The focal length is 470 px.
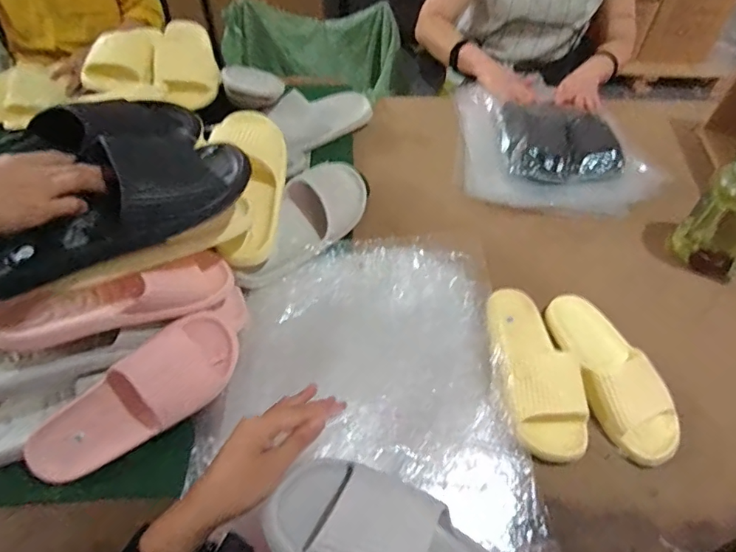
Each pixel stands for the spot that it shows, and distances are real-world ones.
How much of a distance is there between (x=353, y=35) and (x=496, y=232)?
0.858 m

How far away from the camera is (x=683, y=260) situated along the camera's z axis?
2.380 ft

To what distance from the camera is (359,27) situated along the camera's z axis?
134.0 cm

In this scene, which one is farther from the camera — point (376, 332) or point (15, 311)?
point (376, 332)

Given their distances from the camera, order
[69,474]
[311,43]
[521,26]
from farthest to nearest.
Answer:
[311,43], [521,26], [69,474]

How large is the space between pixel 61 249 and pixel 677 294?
0.808 m

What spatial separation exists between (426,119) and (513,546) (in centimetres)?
76.5

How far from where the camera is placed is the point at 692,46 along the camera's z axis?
1.947 m

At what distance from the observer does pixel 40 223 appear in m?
0.468

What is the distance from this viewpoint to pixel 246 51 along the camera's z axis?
132.6cm

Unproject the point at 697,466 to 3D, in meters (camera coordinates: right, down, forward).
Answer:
(0.397, 0.230, 0.538)

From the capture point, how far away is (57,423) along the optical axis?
537 mm

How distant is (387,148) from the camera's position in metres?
0.917

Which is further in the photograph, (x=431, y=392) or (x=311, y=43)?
(x=311, y=43)

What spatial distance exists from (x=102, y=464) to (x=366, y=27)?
4.006ft

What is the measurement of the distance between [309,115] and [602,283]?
1.974 ft

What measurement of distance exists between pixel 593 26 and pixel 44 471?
133.1 cm

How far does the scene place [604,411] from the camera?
0.565m

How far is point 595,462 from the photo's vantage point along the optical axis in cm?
54.2

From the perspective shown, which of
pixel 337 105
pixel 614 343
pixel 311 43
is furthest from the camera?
pixel 311 43

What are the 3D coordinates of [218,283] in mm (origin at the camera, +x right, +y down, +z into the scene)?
(-181, 9, 598)

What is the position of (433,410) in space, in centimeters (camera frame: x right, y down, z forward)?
(8.1, 16.3, 56.6)

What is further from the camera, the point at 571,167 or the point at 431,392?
the point at 571,167
